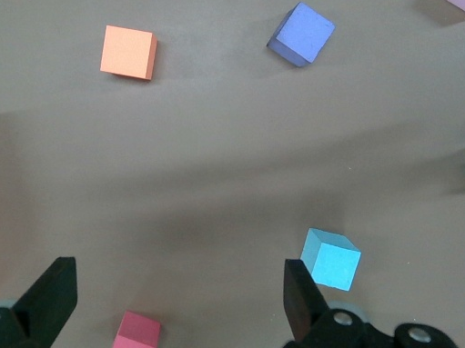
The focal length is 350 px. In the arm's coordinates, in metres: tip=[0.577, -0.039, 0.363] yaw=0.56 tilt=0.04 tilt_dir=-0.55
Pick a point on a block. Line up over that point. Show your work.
Block: pixel (305, 30)
Going straight down, the gripper lands at: (193, 145)
Error right in the image ≈ 0.150 m
Error up in the image ≈ 0.158 m
Image right, in the arm's axes = (cos(yaw), sin(yaw)) = (cos(0.56), sin(0.56)) = (0.847, 0.531)
Image up, in the arm's axes = (-sin(yaw), cos(yaw)) = (-0.531, 0.847)
Move = error right × image right + error up × image up = 0.150 × (0.847, 0.531) + 0.158 × (-0.531, 0.847) = (0.043, 0.213) m
Target = tip + move = (0.577, -0.039) + (0.043, 0.213) = (0.620, 0.174) m
Length of the move = √(0.043² + 0.213²) = 0.217 m
Already lined up (within 0.02 m)? 0.217 ≥ 0.02, so no
